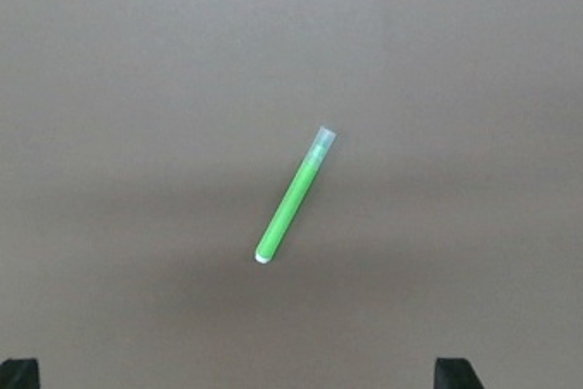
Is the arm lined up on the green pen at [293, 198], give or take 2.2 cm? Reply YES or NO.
NO
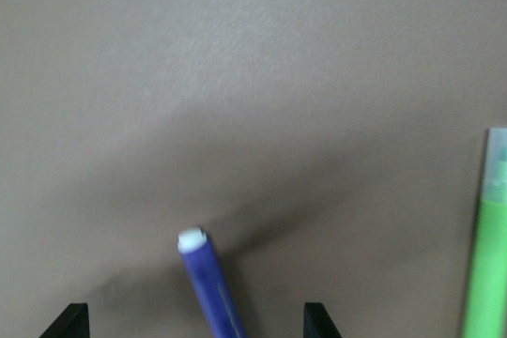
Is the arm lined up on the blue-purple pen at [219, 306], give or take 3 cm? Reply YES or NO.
YES
